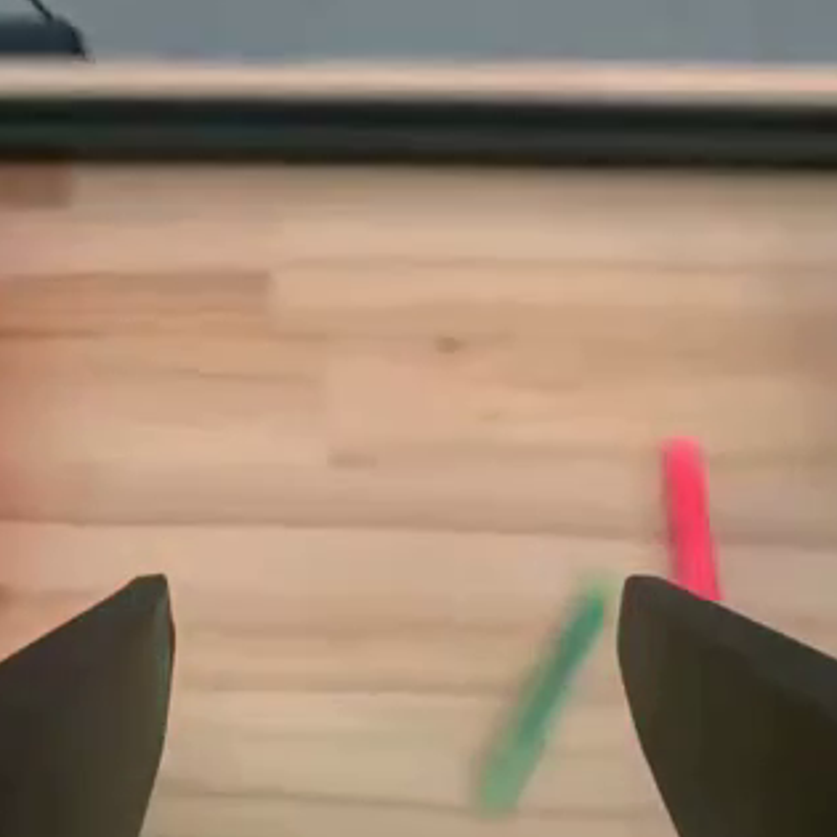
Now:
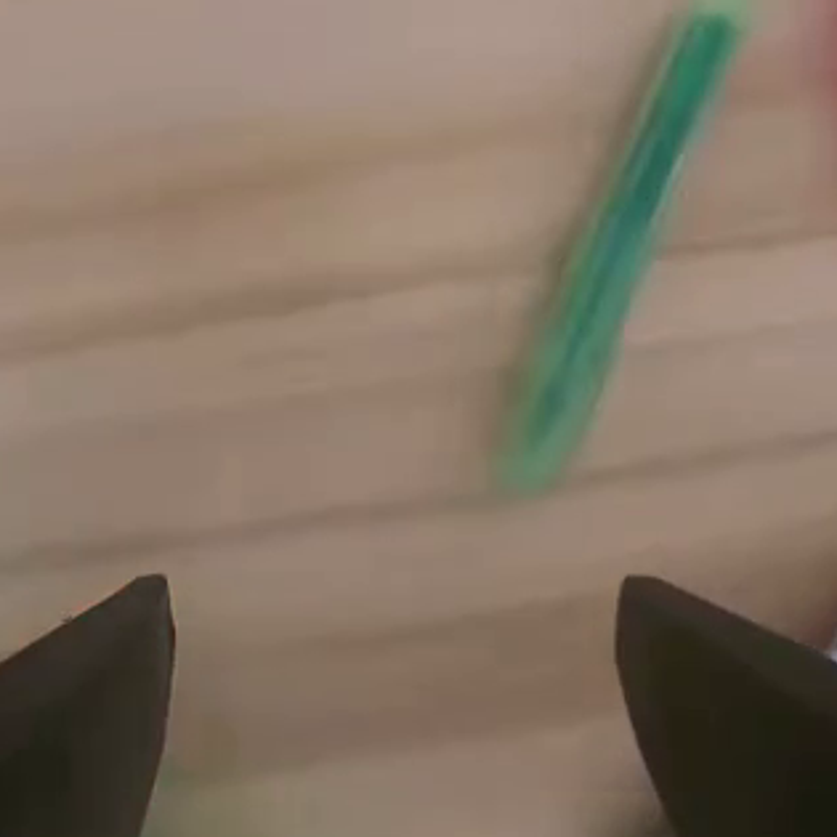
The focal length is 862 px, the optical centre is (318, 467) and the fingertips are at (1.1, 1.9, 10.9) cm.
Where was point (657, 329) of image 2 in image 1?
[569, 739]
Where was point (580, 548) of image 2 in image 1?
out of view
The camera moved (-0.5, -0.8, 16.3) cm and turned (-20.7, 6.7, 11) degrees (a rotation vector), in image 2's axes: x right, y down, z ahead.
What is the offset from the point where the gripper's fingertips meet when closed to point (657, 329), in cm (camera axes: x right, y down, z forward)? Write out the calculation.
In image 1: (569, 739)
Lens distortion: small
Corrected for the turn = (569, 739) rotated by (20.7, -6.7, -11) degrees = (470, 378)
Shift in x = 470 − 657 = -187 px
Pixels from centre = 470 − 318 = 152 px
Depth = (focal length × move right − pixels from centre × move ahead) / shift = (862 × (-0.5) − 152 × 16.3) / (-187) = (-431 − 2477.6) / (-187) = -2908.6 / (-187) = 15.6 cm
Right of the camera = (x − centre x) × depth / focal length = (657 − 318) × 15.6 / 862 = 6.1 cm
Down from the camera = (y − centre y) × depth / focal length = (329 − 467) × 15.6 / 862 = -2.5 cm
From the fingertips = (right, down, depth) − fingertips = (6.1, -2.5, 15.6) − (1.1, 1.9, 10.9) = (5.0, -4.4, 4.7) cm
Between the fingers? no
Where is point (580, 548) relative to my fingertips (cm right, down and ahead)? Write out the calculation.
In image 1: out of view, so can't triangulate
Depth ≈ 16.3 cm
Right of the camera = (x − centre x) × depth / focal length = (580 − 318) × 16.3 / 862 = 5.0 cm
Down from the camera = (y − centre y) × depth / focal length = (548 − 467) × 16.3 / 862 = 1.5 cm
From the fingertips = (right, down, depth) − fingertips = (5.0, 1.5, 16.3) − (1.1, 1.9, 10.9) = (3.9, -0.4, 5.4) cm
Between the fingers? no
